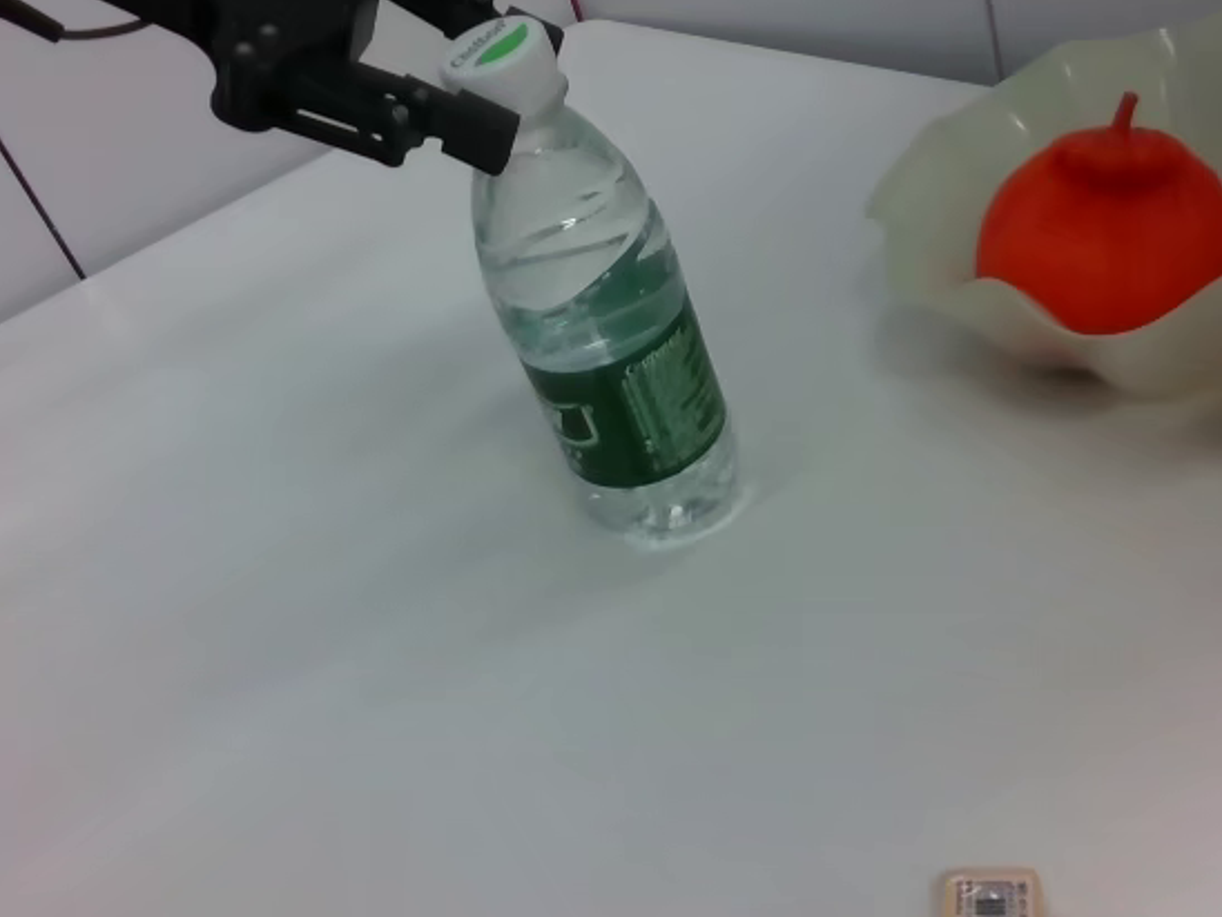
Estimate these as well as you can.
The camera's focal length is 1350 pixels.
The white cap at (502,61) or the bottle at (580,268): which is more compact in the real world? The white cap.
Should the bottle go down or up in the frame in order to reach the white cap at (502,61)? Up.
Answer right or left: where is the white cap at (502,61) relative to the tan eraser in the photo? Left.
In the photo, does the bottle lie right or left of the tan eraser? Left.
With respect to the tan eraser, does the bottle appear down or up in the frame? Up.
